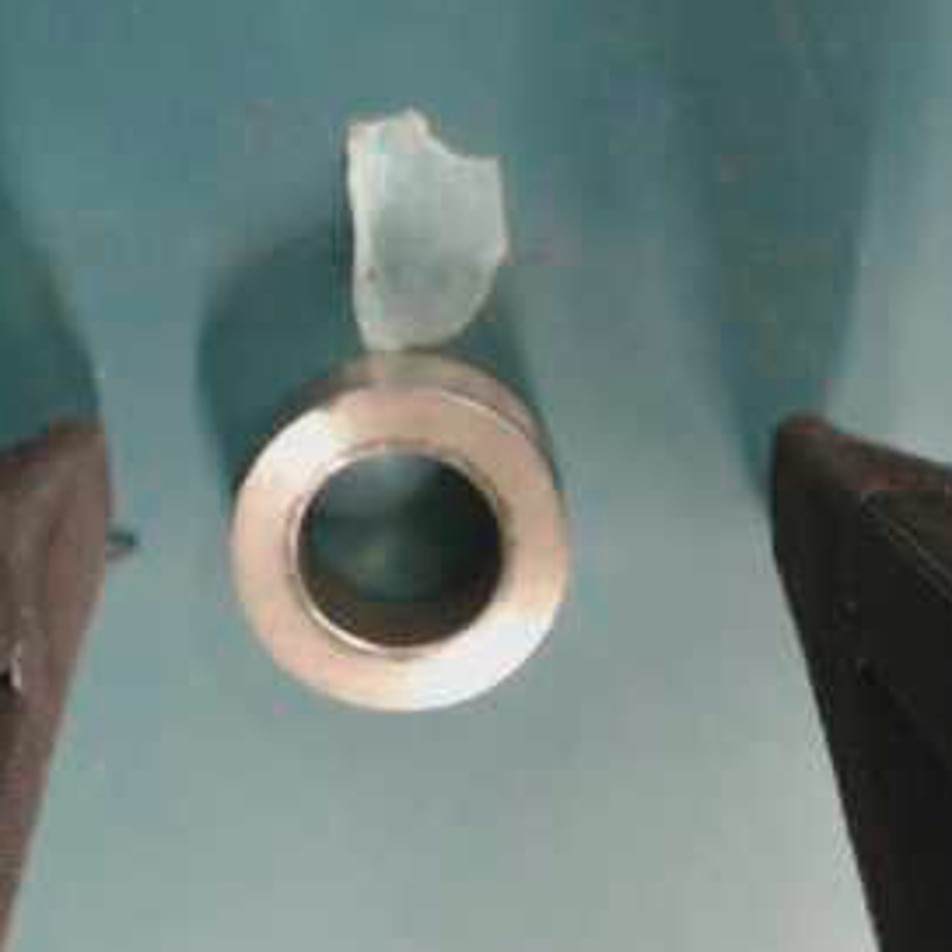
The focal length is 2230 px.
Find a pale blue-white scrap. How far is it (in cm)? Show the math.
Pixel: (418, 232)
Endpoints: (421, 112), (434, 343)
Span in pixels = sqrt((434 - 421)^2 + (343 - 112)^2) = 231 px
Real span: about 1.7 cm
Depth = focal length * real span / span in pixels = 2230 * 1.7 / 231 = 16.4 cm
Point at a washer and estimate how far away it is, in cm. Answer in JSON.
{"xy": [404, 530], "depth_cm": 17.2}
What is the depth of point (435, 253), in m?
0.167
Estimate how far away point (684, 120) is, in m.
0.167
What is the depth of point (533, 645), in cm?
16.2
